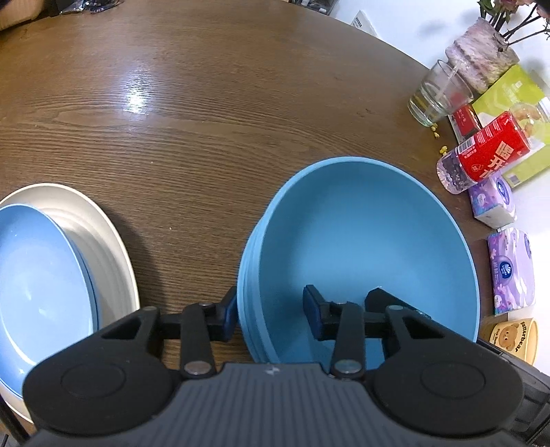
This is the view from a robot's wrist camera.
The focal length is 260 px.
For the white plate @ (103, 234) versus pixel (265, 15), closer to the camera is the white plate @ (103, 234).
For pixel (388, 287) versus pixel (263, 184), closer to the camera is pixel (388, 287).
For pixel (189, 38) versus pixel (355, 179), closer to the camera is pixel (355, 179).
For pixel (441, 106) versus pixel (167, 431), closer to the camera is pixel (167, 431).
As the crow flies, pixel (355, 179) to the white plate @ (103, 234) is 183 mm.
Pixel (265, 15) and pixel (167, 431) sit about 539 mm from each other.
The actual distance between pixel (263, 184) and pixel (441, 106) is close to 338 mm.
